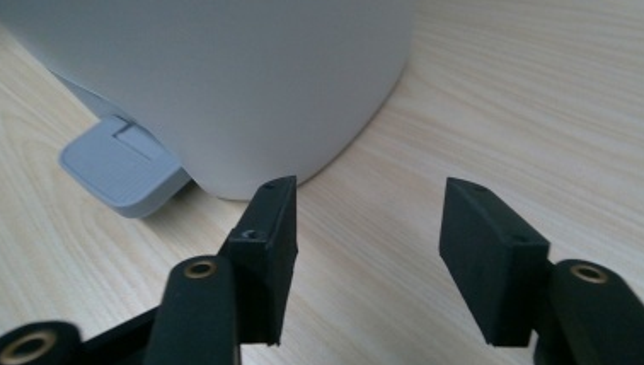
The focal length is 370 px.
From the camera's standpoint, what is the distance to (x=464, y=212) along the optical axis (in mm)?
88

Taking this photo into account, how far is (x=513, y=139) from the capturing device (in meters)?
0.192

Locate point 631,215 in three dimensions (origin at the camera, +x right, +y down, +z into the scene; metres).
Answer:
(0.139, 0.015, 0.160)

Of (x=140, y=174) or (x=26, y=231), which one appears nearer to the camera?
(x=140, y=174)

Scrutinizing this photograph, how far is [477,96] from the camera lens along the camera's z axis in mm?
212

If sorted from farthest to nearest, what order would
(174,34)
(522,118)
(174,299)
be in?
(522,118) > (174,34) > (174,299)

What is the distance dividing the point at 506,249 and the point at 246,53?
100 mm

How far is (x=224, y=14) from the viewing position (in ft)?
0.368

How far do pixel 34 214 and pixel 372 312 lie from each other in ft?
0.634

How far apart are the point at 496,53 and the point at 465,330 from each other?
0.563 ft

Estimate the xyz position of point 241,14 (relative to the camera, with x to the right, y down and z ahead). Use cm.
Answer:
(-2.5, -5.2, 11.5)

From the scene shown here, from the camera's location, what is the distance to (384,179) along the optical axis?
0.190 metres

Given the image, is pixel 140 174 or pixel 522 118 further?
pixel 522 118

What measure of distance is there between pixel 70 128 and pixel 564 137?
29.8 cm

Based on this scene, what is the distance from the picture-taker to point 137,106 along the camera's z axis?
136 mm

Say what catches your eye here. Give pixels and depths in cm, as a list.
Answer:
- white pedal bin (210, 67): 12.4 cm

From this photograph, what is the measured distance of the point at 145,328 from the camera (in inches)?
2.54

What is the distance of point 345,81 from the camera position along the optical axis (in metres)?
0.169
